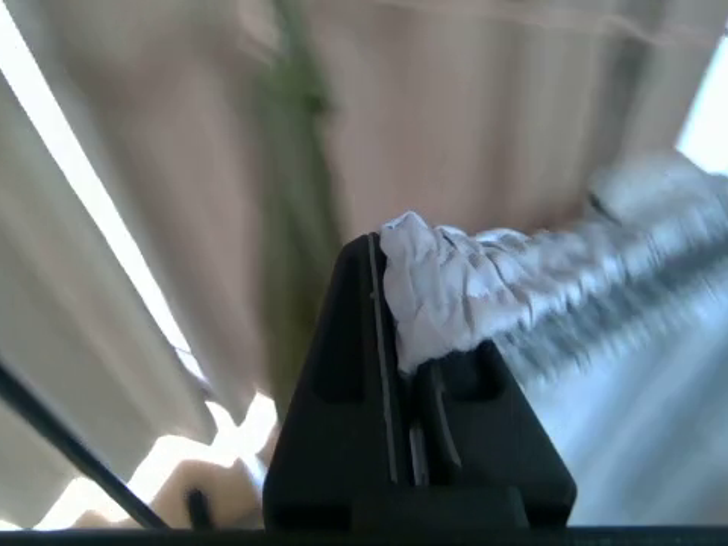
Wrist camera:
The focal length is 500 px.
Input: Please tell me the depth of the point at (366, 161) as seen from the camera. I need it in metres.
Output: 0.736 m
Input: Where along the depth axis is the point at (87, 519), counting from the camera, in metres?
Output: 0.948 m
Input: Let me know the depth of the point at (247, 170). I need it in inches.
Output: 26.1 in
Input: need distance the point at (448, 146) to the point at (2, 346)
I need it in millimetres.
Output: 707 mm
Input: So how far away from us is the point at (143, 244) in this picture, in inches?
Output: 25.3 in
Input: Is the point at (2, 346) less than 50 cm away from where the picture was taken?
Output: nope
